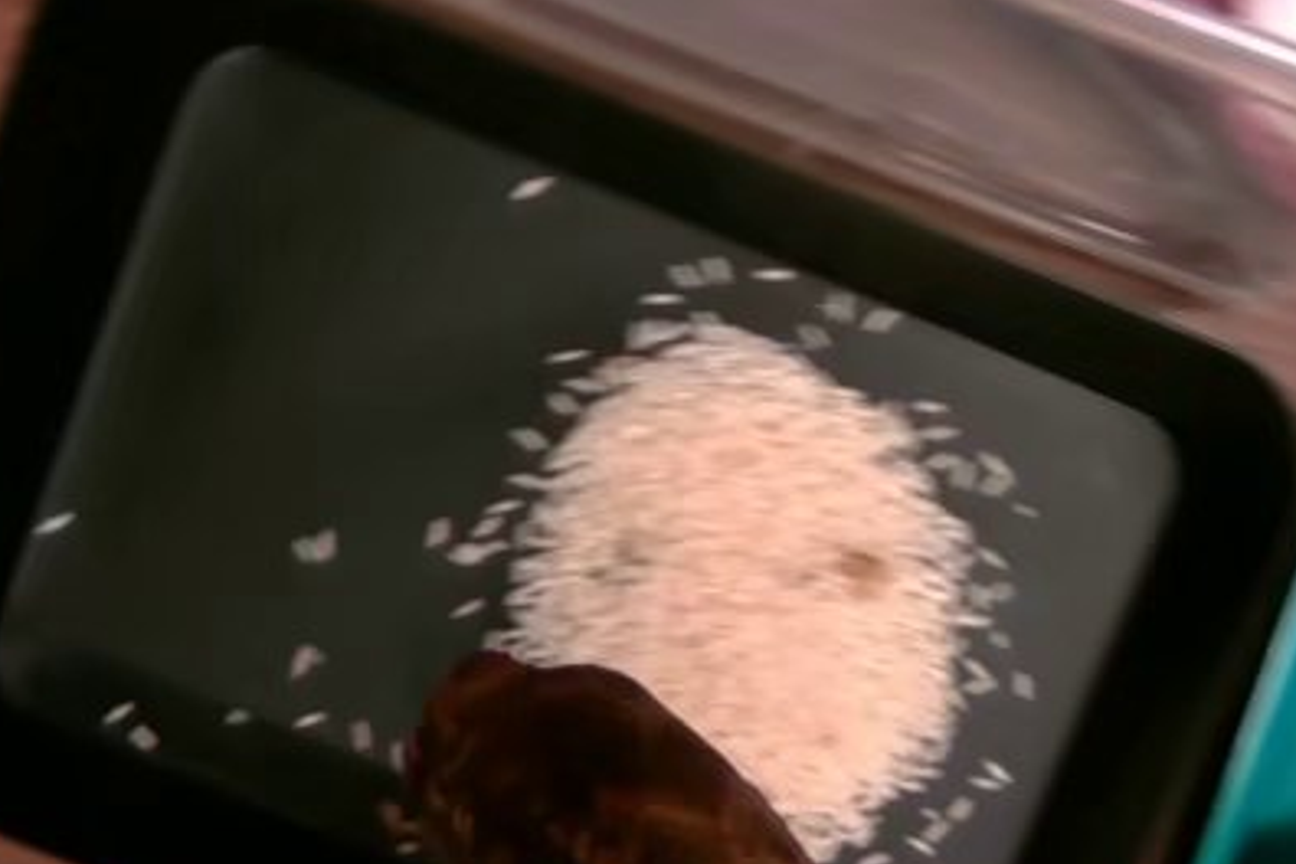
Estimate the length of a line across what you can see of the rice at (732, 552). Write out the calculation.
Actual size ≈ 11.2 cm
Edges: (563, 438), (958, 706)
Size in pixels = √((958 - 563)² + (706 - 438)²) = 477 px
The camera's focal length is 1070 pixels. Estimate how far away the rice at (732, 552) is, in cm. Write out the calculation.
Depth = focal length × actual size / size in pixels = 1070 × 11.2 / 477 = 25.1 cm
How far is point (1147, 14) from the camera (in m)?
0.146
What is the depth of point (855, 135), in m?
0.243
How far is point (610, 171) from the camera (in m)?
0.242
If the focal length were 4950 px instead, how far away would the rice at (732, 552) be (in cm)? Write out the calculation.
Depth = focal length × actual size / size in pixels = 4950 × 11.2 / 477 = 116.2 cm
